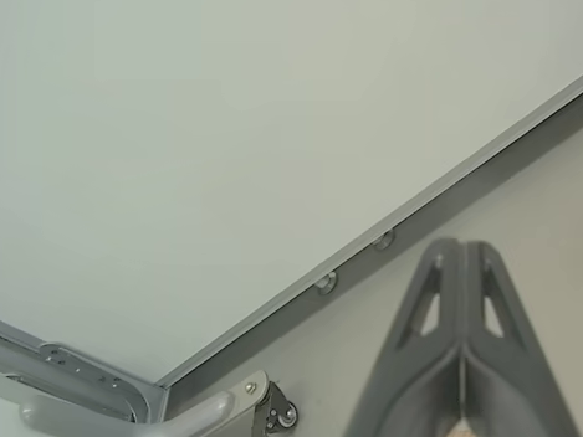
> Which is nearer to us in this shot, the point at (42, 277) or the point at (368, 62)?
the point at (368, 62)
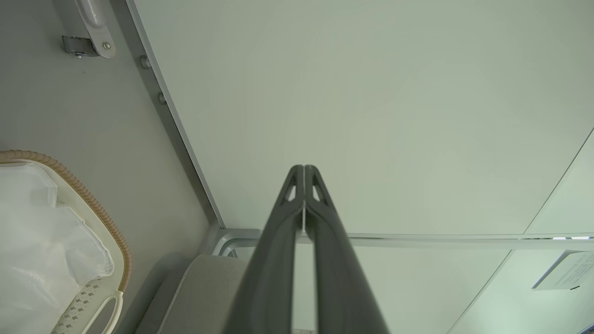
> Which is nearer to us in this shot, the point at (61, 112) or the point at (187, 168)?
the point at (61, 112)
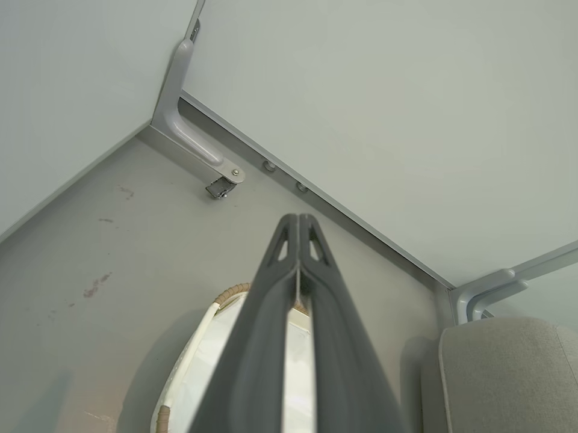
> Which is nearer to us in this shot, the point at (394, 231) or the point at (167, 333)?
the point at (167, 333)
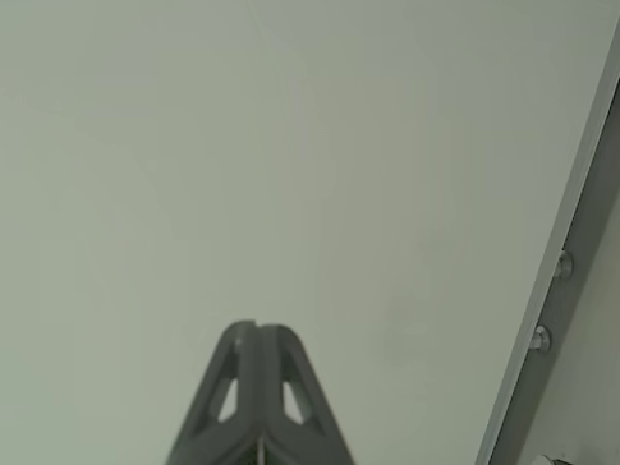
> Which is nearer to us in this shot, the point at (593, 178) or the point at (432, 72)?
the point at (432, 72)
